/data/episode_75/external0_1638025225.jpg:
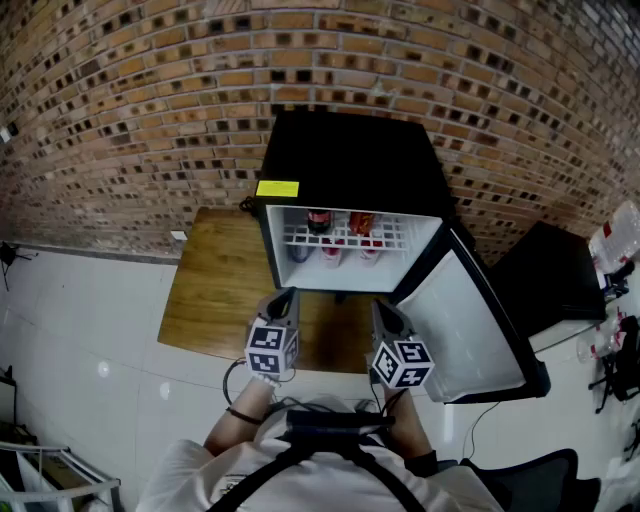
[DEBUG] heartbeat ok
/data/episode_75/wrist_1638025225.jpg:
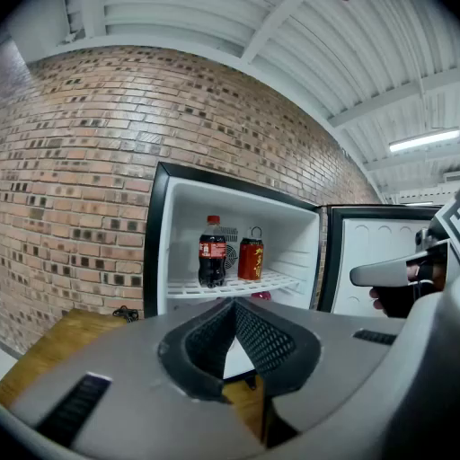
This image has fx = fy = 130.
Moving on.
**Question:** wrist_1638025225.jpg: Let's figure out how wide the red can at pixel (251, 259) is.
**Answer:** 2.5 in

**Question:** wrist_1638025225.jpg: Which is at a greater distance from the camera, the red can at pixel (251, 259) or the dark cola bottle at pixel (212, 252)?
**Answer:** The red can

